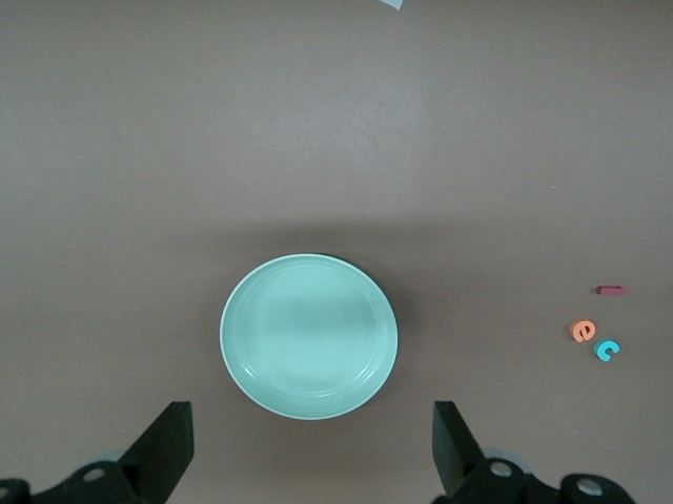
[INFO] the green plate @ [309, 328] left/right of gripper: left
[INFO] the green plate approach depth from the gripper tips: 0.301 metres
